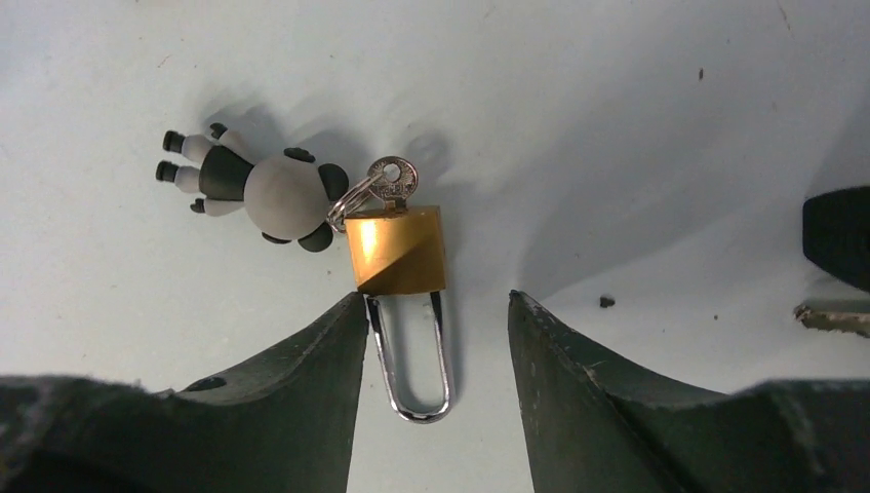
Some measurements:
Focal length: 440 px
Are my finger tips less than 2 inches off from the brass padlock located at <394, 233>?
a: No b: Yes
-> b
